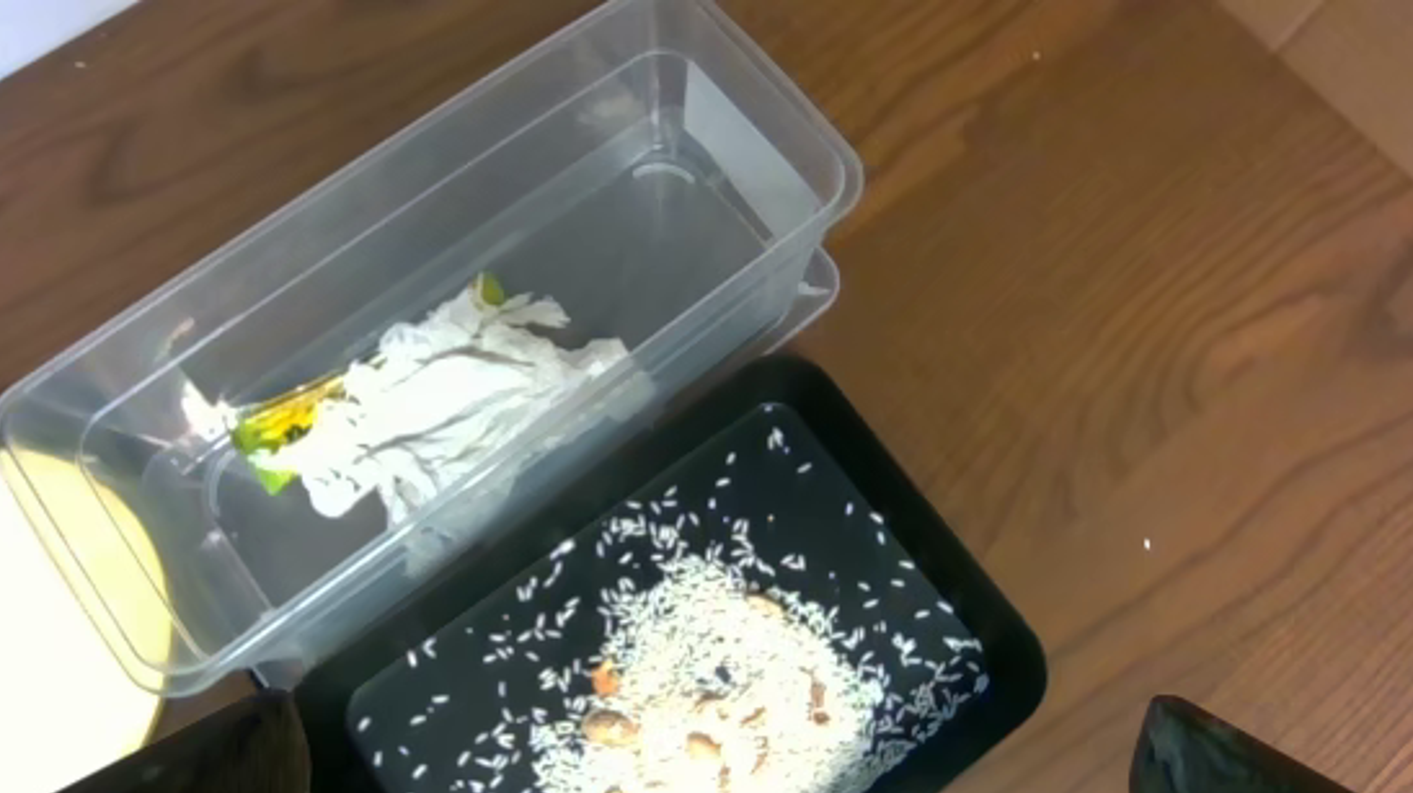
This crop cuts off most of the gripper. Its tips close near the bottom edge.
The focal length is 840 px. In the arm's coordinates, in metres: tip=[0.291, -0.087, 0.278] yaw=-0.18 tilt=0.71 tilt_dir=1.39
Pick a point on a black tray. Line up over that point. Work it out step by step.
Black tray: pixel (851, 486)
Spot straight below the gripper: (710, 722)
Error right in the picture ≈ 0.066 m
Error up in the picture ≈ 0.109 m
Picture right, in the arm's axes = (cos(yaw), sin(yaw)) = (cos(-0.18), sin(-0.18)) = (0.984, -0.179)
Picture up, in the arm's axes = (-sin(yaw), cos(yaw)) = (0.179, 0.984)
Move = error right × picture right + error up × picture up = 0.066 × (0.984, -0.179) + 0.109 × (0.179, 0.984) = (0.084, 0.095) m
New position = tip + move = (0.291, -0.087) + (0.084, 0.095) = (0.375, 0.008) m
Distance to move = √(0.084² + 0.095²) = 0.127 m
Lined up before moving (within 0.02 m)? 0.127 ≥ 0.02, so no
